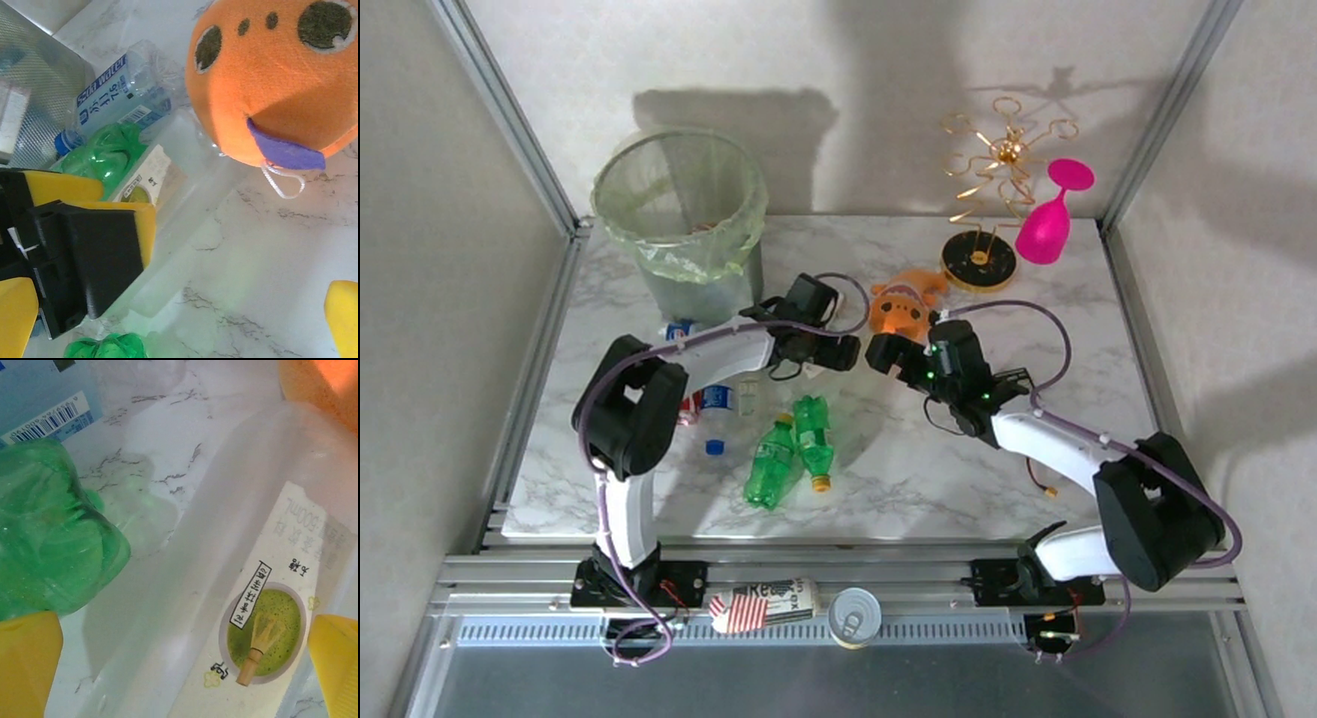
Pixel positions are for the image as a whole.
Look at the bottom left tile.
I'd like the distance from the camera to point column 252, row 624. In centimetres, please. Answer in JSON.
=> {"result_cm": 8.4}
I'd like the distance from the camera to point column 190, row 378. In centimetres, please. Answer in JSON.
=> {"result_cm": 14.7}
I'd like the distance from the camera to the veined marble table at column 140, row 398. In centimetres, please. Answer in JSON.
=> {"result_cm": 14.4}
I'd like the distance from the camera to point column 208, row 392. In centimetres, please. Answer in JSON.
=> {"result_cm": 14.8}
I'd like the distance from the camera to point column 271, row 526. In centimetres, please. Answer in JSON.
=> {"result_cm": 8.8}
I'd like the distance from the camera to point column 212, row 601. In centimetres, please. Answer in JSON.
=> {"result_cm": 8.6}
